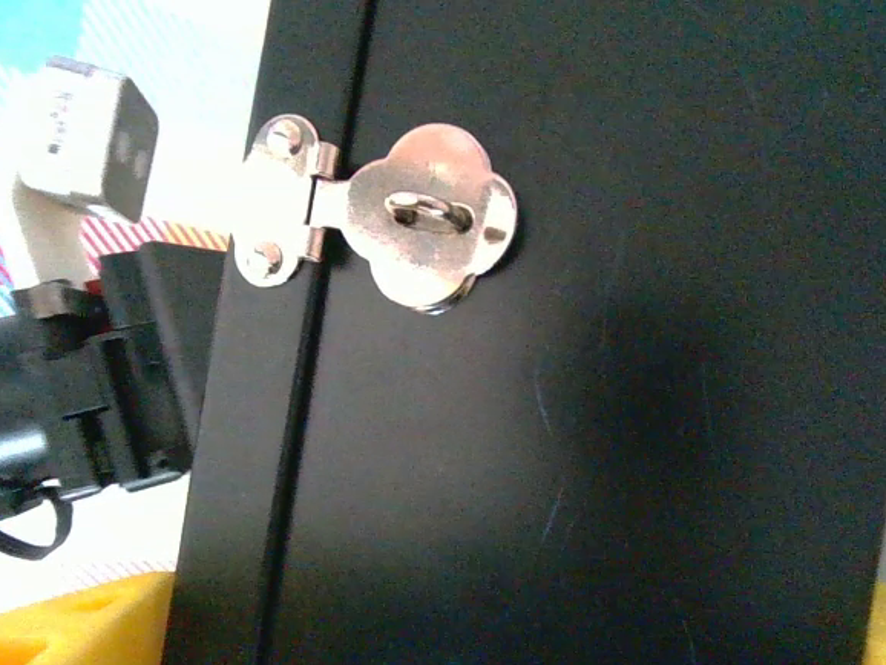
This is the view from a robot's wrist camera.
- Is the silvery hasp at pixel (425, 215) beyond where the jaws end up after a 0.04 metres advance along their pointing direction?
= nope
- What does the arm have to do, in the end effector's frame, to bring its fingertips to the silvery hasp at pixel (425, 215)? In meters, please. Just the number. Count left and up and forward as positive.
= [0.006, 0.055, 0.017]
